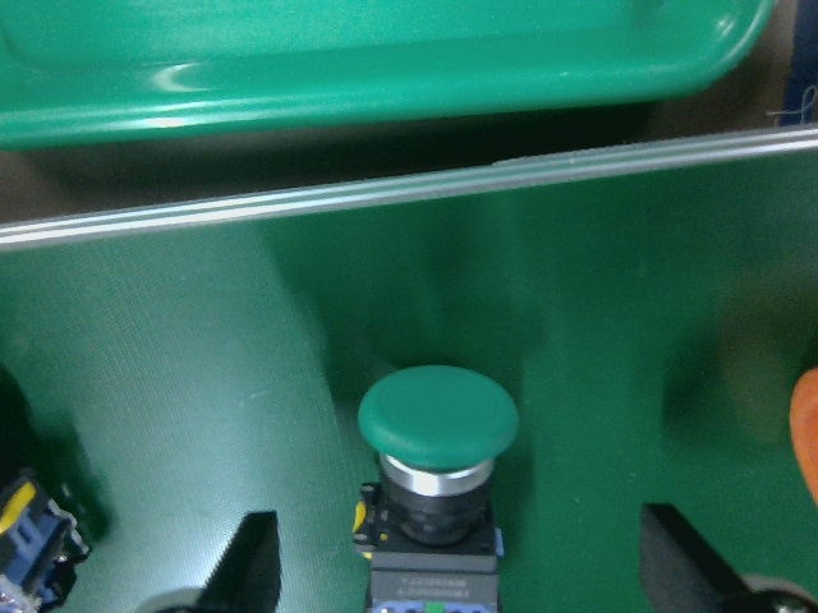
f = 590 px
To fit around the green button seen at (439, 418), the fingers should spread 38 mm.
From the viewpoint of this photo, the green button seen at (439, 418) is 140 mm away.
